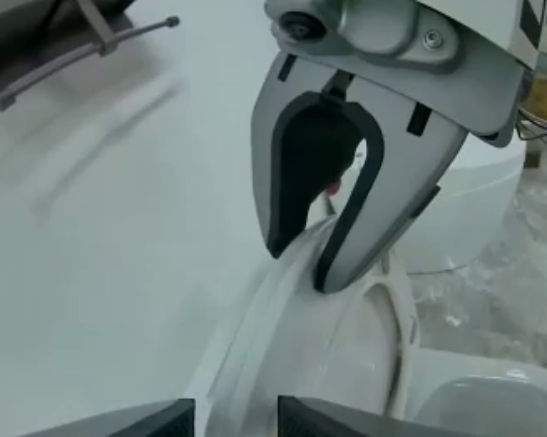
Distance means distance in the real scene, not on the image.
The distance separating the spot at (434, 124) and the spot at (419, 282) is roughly 106cm.
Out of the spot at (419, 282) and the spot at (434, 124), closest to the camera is the spot at (434, 124).
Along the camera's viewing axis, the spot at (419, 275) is 97cm out.
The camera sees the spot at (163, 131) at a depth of 38cm.
